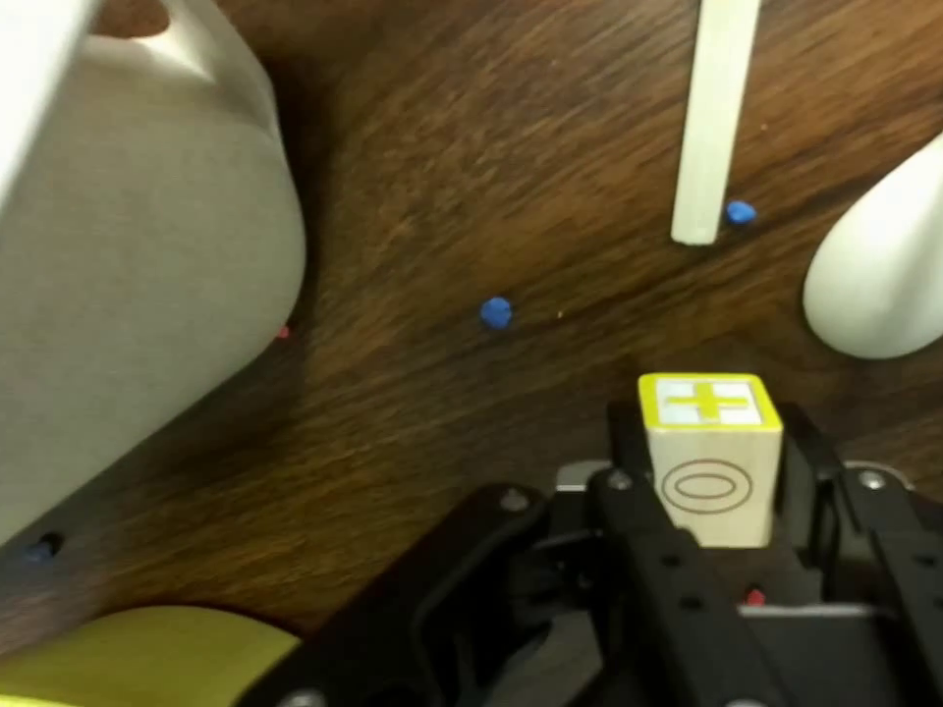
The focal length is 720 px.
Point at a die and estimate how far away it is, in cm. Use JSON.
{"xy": [714, 482], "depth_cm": 15.6}
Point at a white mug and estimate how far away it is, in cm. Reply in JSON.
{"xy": [126, 259], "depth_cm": 10.3}
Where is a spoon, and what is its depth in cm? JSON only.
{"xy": [899, 259], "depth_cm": 15.9}
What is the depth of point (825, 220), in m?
0.16
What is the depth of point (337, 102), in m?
0.16
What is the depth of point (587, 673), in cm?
21.0
